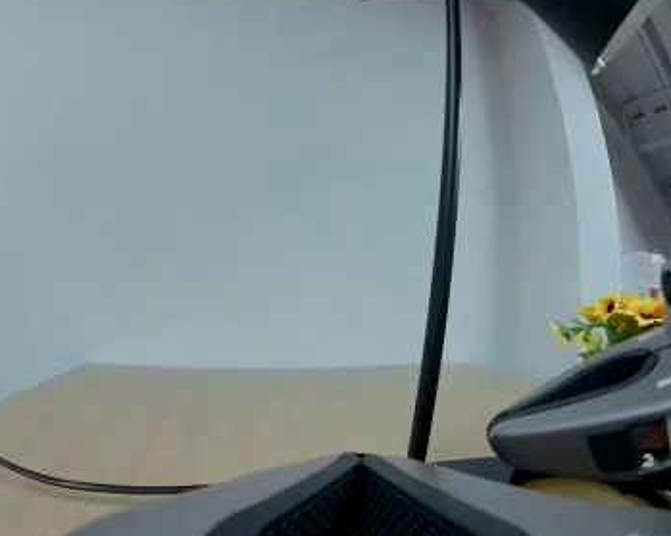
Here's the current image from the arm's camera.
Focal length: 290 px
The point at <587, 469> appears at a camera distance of 8 centimetres.
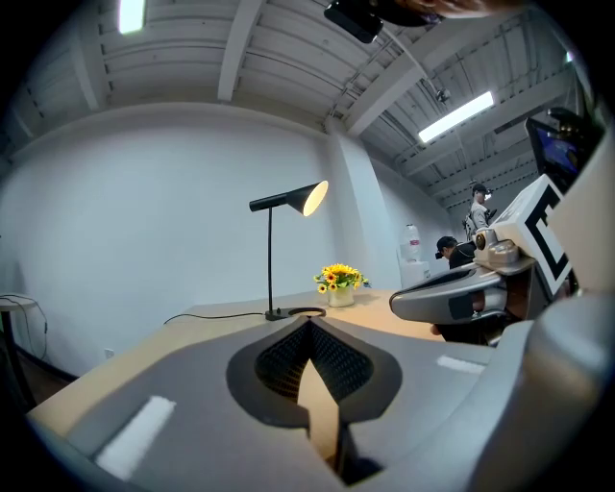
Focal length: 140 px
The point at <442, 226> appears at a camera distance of 404 centimetres.
